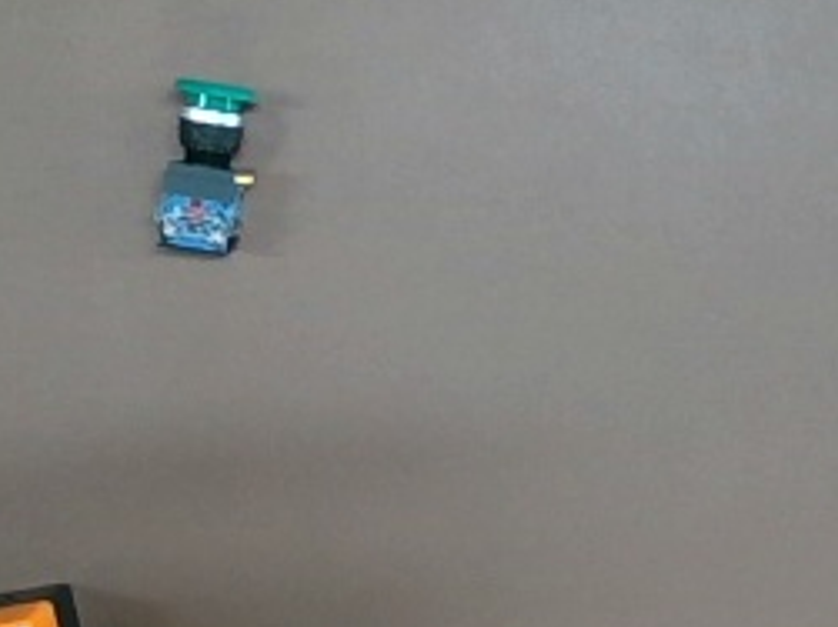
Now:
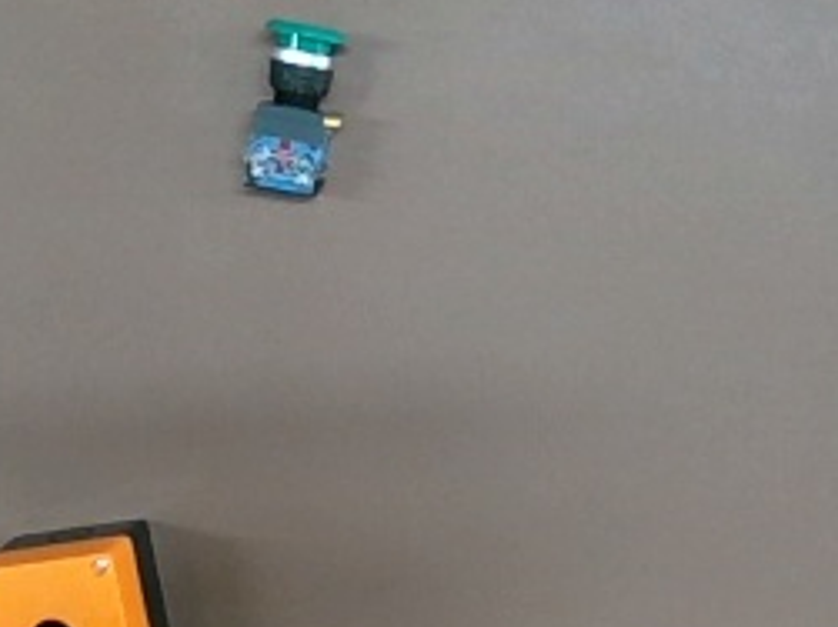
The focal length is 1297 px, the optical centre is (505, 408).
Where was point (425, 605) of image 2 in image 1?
out of view
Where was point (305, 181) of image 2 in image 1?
[218, 239]
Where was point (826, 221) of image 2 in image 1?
[740, 263]
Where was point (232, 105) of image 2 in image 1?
[142, 165]
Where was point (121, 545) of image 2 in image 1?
[42, 611]
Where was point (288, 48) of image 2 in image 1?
[197, 107]
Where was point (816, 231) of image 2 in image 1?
[731, 274]
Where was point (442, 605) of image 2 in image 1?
out of view
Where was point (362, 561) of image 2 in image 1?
[290, 619]
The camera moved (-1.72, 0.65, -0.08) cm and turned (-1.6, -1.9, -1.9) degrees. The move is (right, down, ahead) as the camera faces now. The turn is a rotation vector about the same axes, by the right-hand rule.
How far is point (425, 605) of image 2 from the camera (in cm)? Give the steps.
Match in image 1: out of view, so can't triangulate
Depth by eye ≈ 67.1 cm
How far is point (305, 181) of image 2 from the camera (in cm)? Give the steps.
Match in image 1: (218, 239)
Lens distortion: small
Corrected for the turn = (218, 239) rotated by (1.6, 1.9, 1.9) degrees = (268, 195)
Disparity in x = 268 − 305 = -37 px
Pixels from centre = 268 − 505 = -237 px
Depth = (focal length × move right − pixels from centre × move ahead) ÷ disparity = (1297 × (-1.72) − (-237) × (-0.08)) ÷ (-37) = (-2230.84 − 18.96) ÷ (-37) = -2249.8 ÷ (-37) = 60.8 cm
